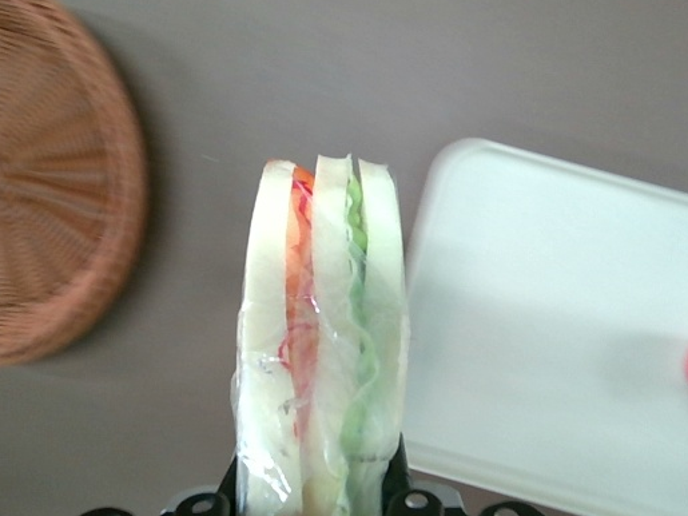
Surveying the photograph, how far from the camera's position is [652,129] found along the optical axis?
0.369m

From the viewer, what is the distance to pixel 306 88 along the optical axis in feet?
1.272

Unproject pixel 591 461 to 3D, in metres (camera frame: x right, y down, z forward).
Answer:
(0.197, 0.163, 0.403)

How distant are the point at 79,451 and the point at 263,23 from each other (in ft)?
1.263

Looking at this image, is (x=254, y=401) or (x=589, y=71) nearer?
(x=254, y=401)

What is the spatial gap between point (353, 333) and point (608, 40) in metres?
0.333

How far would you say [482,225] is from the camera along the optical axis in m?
0.387

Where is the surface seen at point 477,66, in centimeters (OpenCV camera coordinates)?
(9.7, -13.9, 37.4)

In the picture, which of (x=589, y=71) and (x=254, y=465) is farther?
(x=589, y=71)

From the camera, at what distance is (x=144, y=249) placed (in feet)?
1.363

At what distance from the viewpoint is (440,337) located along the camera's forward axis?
40.1 centimetres

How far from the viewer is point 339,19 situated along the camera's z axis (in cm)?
37.8

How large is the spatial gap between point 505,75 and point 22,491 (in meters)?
0.532

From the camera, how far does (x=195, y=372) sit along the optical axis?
42.8cm

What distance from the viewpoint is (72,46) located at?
1.124ft

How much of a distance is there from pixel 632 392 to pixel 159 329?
14.91 inches

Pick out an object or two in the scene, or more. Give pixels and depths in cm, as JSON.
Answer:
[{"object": "sandwich", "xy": [321, 366], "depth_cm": 14.3}]

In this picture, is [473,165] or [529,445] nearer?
[473,165]
